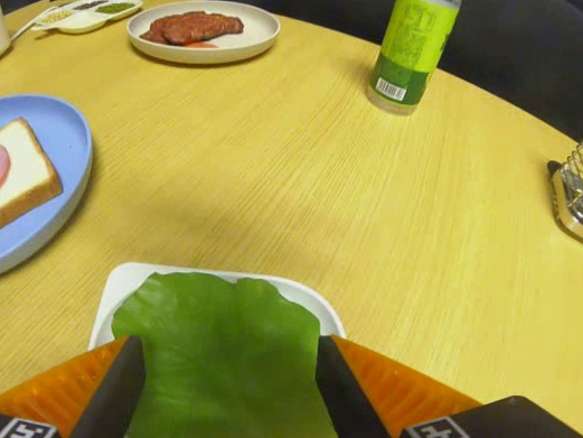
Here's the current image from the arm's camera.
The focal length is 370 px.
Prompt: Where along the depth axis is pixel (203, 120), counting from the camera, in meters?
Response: 0.322m

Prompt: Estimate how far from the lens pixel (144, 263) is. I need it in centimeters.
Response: 20.9cm

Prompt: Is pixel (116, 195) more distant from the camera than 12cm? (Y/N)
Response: Y

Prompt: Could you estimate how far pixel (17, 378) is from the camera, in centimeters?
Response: 14.3cm

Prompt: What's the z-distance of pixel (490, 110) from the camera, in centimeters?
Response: 44.9cm

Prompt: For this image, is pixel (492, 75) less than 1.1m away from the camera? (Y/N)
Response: Y

